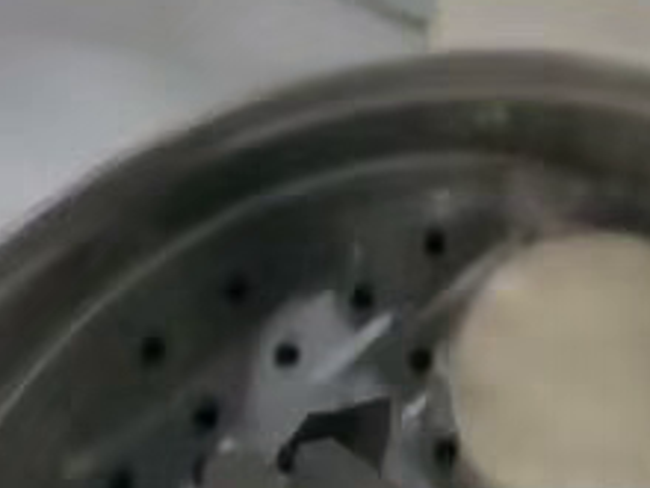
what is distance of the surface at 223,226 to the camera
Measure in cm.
approximately 25.5 cm
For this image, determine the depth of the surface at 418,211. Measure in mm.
approximately 262 mm
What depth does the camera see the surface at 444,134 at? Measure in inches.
approximately 9.5 in
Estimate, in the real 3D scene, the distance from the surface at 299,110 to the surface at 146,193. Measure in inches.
approximately 1.9 in
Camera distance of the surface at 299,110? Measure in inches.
approximately 9.1 in
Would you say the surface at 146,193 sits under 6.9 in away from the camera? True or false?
false
